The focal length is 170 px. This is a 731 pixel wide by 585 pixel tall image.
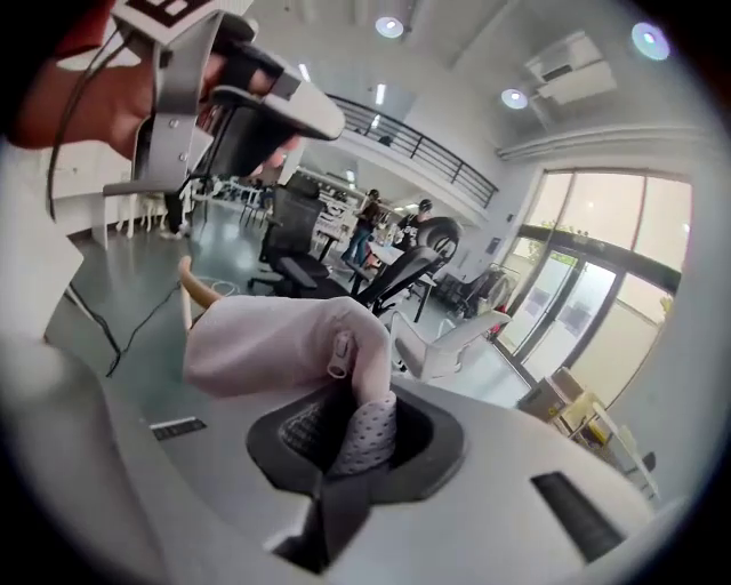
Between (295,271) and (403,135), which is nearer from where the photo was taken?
(295,271)

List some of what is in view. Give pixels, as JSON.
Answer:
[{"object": "cloth", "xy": [286, 343]}]

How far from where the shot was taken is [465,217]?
174.62 inches

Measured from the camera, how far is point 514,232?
343.7 centimetres

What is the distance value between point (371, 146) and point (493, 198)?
3825 mm

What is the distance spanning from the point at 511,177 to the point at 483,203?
3.787ft

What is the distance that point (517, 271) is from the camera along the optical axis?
3329 millimetres

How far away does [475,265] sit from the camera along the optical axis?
4364mm

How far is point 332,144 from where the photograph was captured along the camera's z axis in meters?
3.467

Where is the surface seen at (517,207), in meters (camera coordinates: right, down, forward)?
(3.822, -2.136, 3.265)

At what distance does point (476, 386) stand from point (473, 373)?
28.7 cm

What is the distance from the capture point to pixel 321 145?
3785 millimetres

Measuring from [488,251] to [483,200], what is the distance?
5.625 ft

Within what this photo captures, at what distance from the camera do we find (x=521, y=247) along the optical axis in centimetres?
333.5

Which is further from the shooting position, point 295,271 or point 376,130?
point 376,130

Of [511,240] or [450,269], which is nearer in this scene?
[511,240]

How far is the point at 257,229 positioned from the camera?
11.410 ft

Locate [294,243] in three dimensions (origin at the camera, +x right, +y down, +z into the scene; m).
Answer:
(-0.752, -0.501, 1.688)
